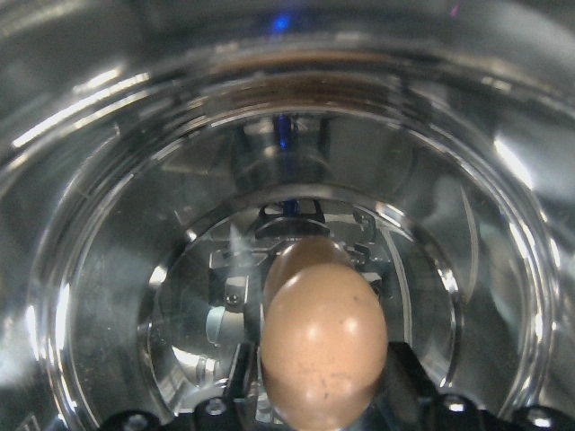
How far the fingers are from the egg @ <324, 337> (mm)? Looks like 50 mm.
